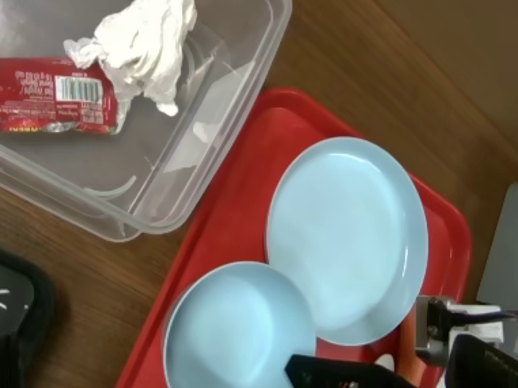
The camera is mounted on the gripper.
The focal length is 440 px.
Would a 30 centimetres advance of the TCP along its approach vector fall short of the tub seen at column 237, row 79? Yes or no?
No.
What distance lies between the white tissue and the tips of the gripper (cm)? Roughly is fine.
26
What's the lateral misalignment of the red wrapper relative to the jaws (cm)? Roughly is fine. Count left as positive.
+14
